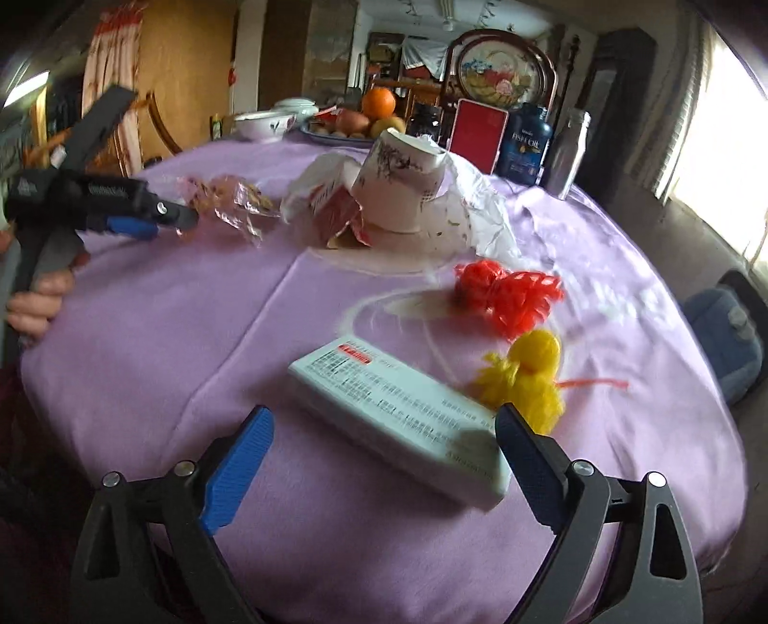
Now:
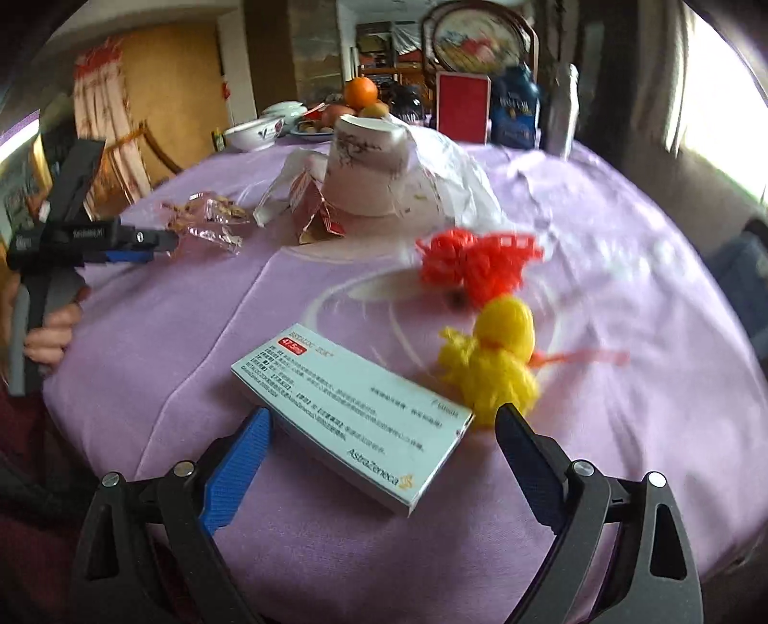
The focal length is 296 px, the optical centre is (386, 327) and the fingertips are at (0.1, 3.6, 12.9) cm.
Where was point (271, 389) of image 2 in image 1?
[351, 393]
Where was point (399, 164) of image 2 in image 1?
[433, 187]
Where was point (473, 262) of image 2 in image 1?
[508, 293]
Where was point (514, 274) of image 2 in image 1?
[541, 308]
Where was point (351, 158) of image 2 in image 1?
[390, 172]
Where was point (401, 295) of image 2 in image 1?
[433, 314]
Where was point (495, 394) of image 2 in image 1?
[530, 412]
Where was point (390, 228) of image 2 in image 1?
[414, 247]
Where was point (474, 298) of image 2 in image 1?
[501, 325]
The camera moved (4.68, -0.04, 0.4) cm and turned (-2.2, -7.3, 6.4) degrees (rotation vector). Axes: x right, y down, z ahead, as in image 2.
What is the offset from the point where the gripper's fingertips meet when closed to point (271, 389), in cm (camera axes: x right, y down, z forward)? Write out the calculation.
Match in image 1: (351, 393)
Lens distortion: small
Corrected for the turn = (351, 393) rotated by (2.2, 7.3, -6.4) degrees = (396, 382)
Parallax in x = 396 - 271 = 125 px
Pixels from centre = 396 - 386 = 10 px
Depth = (focal length * move right - pixels from centre * move ahead) / parallax = (296 * 4.68 - 10 * 0.4) / 125 = (1385.28 - 4) / 125 = 1381.28 / 125 = 11.1 cm
Right of the camera ≈ -4.6 cm
Down from the camera ≈ 2.5 cm
Offset = (right, down, depth) - fingertips = (-4.6, 2.5, 11.1) - (0.1, 3.6, 12.9) = (-4.7, -1.1, -1.8) cm
Between the fingers? maybe
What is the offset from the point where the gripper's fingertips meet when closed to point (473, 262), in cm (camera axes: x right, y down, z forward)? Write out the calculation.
Match in image 1: (508, 293)
Lens distortion: small
Corrected for the turn = (508, 293) rotated by (2.2, 7.3, -6.4) degrees = (550, 262)
Parallax in x = 550 - 473 = 77 px
Pixels from centre = 550 - 386 = 164 px
Depth = (focal length * move right - pixels from centre * move ahead) / parallax = (296 * 4.68 - 164 * 0.4) / 77 = (1385.28 - 65.6) / 77 = 1319.68 / 77 = 17.1 cm
Right of the camera ≈ 5.3 cm
Down from the camera ≈ -3.9 cm
Offset = (right, down, depth) - fingertips = (5.3, -3.9, 17.1) - (0.1, 3.6, 12.9) = (5.2, -7.5, 4.2) cm
Between the fingers? no
